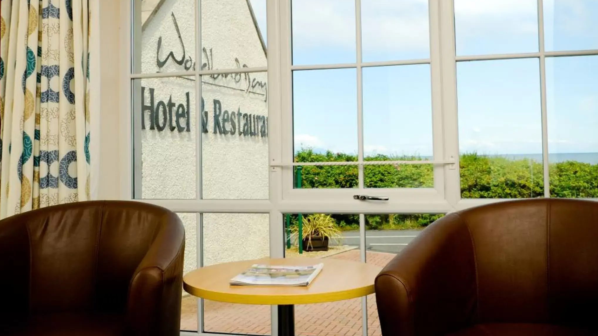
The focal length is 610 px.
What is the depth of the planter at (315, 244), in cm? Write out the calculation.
Opposite edges: (302, 244), (328, 243)
True size ≈ 13.5 cm
Size in pixels = √((328 − 302)² + (244 − 243)²) = 26 px
Distance from the camera = focal length × true size ÷ size in pixels = 610 × 13.5 ÷ 26 = 316.7 cm
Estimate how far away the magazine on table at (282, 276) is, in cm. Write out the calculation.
Opposite edges: (236, 275), (318, 274)
True size ≈ 26.8 cm
Size in pixels = √((318 − 236)² + (275 − 274)²) = 82 px
Distance from the camera = focal length × true size ÷ size in pixels = 610 × 26.8 ÷ 82 = 199.4 cm
